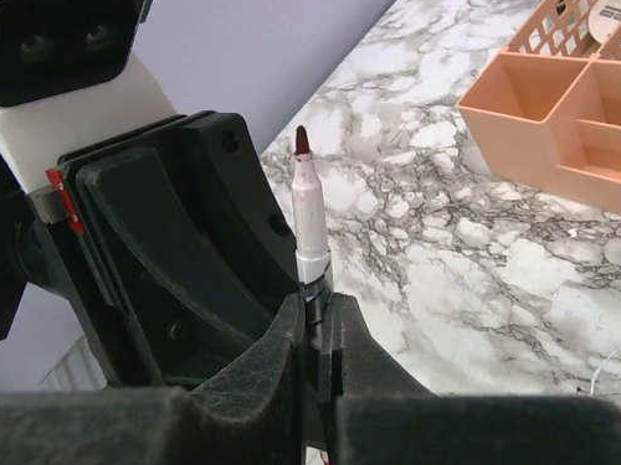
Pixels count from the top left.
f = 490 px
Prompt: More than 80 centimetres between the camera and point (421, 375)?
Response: no

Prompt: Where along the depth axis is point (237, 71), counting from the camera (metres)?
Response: Around 0.696 metres.

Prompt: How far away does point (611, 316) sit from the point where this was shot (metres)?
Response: About 0.314 metres from the camera.

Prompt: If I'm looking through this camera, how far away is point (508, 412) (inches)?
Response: I'd say 1.3 inches.

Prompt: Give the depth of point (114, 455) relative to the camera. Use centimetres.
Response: About 3.2 centimetres.

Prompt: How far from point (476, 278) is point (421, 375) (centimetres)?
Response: About 9.1 centimetres.

